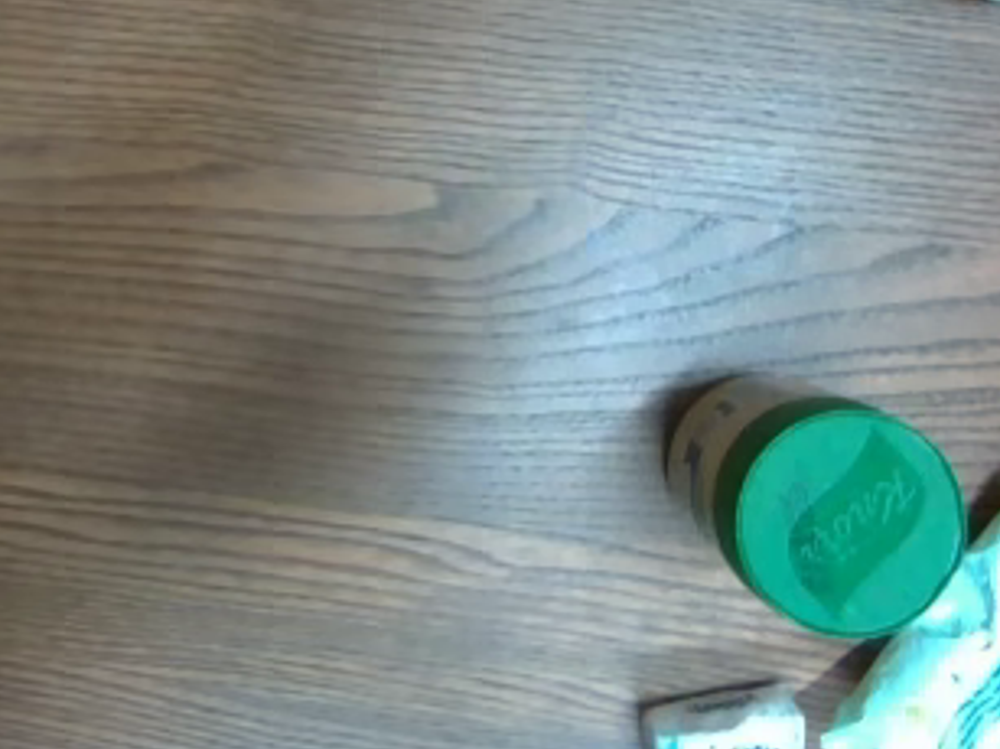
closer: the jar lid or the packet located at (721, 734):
jar lid
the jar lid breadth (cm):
6.4
